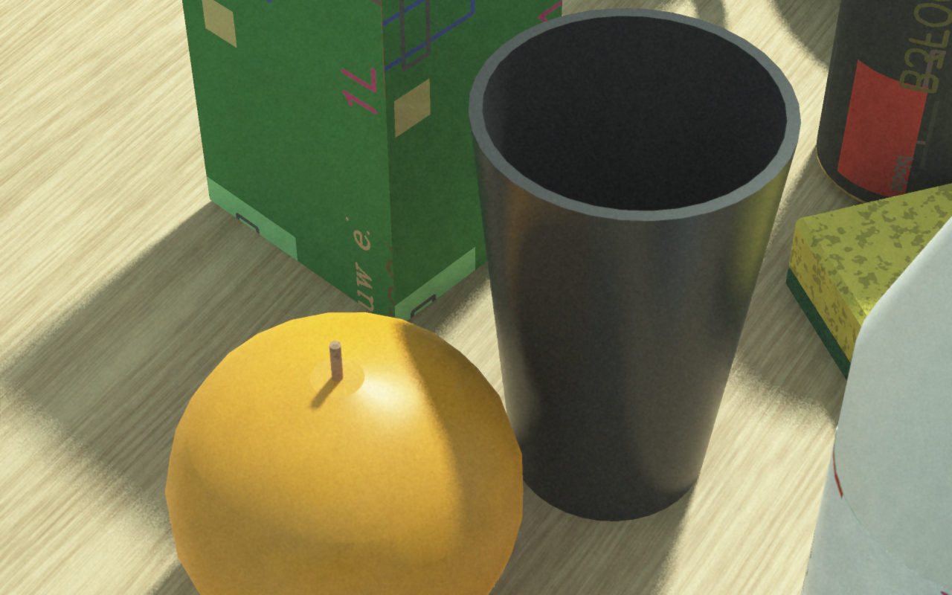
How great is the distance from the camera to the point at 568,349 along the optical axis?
412 mm

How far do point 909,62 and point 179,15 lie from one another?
24.5cm

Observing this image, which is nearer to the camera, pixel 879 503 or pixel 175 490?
pixel 879 503

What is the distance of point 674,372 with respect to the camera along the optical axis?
1.368ft

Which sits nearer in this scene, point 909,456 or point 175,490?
point 909,456

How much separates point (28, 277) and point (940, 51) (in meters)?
0.261

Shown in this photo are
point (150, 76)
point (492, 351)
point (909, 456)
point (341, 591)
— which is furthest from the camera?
point (150, 76)

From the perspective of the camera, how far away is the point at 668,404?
1.399 ft

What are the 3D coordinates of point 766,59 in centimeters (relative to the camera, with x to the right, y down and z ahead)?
(6.5, -5.3, 41.1)

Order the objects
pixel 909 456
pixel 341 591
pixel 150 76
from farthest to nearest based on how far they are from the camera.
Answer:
pixel 150 76, pixel 341 591, pixel 909 456

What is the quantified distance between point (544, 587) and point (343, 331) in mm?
88

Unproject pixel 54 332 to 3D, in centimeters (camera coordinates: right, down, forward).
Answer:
(-11.6, 1.0, 50.8)

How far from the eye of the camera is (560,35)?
0.421m

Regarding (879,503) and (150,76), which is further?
(150,76)

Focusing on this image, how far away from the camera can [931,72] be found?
49.9 cm

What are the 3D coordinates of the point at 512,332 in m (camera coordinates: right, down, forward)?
(0.009, 0.008, 0.425)

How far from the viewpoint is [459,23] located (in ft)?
1.499

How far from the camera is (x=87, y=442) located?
1.576 ft

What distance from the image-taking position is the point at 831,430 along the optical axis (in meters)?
0.483

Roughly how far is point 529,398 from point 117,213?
0.165 meters

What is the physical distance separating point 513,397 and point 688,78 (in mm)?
88

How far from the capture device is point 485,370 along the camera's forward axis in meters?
0.498

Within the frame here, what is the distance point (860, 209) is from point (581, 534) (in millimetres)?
124
